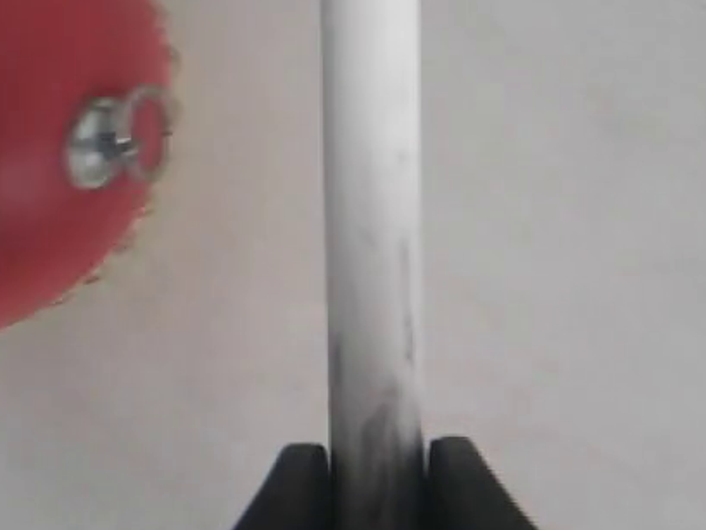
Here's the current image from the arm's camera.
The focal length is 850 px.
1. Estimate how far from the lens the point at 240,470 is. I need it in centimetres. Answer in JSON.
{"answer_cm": 22.4}
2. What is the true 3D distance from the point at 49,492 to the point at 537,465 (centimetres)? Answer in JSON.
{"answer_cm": 13.4}
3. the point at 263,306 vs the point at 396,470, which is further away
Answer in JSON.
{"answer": "point at 263,306"}
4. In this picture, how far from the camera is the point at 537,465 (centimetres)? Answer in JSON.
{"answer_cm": 20.4}
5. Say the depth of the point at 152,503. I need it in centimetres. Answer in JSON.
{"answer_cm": 23.0}
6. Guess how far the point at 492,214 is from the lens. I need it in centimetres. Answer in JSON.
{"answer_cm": 21.1}
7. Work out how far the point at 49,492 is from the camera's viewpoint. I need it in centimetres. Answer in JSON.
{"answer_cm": 23.8}
